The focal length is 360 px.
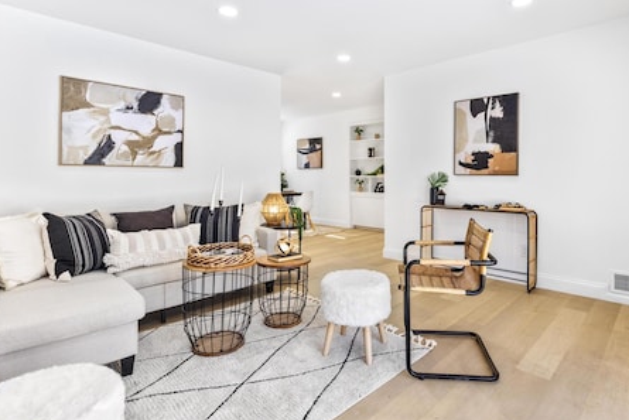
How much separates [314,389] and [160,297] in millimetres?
1524

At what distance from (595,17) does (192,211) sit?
3.99 metres

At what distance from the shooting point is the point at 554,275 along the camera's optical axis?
132 inches

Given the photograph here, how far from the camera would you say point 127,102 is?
12.0ft

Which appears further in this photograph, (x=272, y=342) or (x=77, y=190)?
(x=77, y=190)

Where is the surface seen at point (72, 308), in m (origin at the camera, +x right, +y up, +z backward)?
(-1.26, -0.51, -2.16)

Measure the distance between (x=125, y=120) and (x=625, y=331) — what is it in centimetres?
457

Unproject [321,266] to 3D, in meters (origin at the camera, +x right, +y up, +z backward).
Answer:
(0.12, -0.67, -4.55)

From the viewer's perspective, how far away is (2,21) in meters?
3.07

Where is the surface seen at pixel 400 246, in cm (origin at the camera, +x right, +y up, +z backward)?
(116, -46, -470)

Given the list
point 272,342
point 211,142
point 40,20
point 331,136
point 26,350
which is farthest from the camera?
point 331,136

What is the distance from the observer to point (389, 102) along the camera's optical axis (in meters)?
4.65

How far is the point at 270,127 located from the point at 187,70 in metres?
1.16

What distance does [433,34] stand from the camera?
3223 mm

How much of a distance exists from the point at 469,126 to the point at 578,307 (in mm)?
2046

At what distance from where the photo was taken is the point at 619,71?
276 centimetres

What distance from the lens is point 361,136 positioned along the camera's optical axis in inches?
287

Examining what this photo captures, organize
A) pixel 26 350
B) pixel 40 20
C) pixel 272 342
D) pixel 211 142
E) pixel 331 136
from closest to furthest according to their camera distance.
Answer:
1. pixel 26 350
2. pixel 272 342
3. pixel 40 20
4. pixel 211 142
5. pixel 331 136

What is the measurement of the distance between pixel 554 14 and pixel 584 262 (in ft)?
7.33

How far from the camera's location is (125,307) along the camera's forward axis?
2.25 m

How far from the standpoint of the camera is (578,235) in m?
3.16

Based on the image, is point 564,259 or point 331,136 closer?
point 564,259

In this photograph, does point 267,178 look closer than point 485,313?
No
